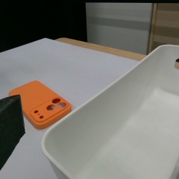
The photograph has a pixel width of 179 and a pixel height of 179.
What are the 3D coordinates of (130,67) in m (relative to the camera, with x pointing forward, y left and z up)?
(0.433, -0.110, 0.059)

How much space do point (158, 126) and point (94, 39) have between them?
5.671 ft

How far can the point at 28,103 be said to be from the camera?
0.316 m

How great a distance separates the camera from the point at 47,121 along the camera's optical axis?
0.269 meters

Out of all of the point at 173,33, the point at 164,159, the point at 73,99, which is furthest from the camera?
the point at 173,33

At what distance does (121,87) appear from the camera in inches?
8.51

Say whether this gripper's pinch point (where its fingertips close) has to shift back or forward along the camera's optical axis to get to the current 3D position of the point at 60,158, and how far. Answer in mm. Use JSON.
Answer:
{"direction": "forward", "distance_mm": 50}

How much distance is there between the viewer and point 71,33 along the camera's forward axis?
1513 mm

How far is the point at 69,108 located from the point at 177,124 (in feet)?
0.590

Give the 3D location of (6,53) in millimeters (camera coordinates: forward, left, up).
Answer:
(608, 313, 138)

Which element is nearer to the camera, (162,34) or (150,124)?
(150,124)

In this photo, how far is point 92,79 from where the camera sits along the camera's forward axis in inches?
15.61

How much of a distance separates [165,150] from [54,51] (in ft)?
1.580

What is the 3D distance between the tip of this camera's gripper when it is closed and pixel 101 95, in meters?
0.072

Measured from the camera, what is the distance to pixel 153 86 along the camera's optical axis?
317 millimetres

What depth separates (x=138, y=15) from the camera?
4.632 feet

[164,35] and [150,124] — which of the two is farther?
[164,35]

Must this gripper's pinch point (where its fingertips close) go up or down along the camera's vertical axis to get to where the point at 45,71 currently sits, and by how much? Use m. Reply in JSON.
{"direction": "up", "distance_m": 0.055}

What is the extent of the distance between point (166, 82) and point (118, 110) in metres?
0.142

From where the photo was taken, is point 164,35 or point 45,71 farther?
point 164,35

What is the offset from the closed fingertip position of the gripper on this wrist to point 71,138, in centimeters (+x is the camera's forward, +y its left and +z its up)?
(5.3, 2.6, -4.4)

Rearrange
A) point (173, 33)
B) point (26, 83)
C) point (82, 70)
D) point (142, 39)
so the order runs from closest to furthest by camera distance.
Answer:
point (26, 83)
point (82, 70)
point (173, 33)
point (142, 39)

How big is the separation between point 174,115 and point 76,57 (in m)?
0.344

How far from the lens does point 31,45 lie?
2.174 ft

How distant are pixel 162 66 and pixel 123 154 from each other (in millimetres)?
181

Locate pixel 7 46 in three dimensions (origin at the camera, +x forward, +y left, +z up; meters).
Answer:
(1.135, 0.579, 0.305)

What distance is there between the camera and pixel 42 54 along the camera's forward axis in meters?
0.564
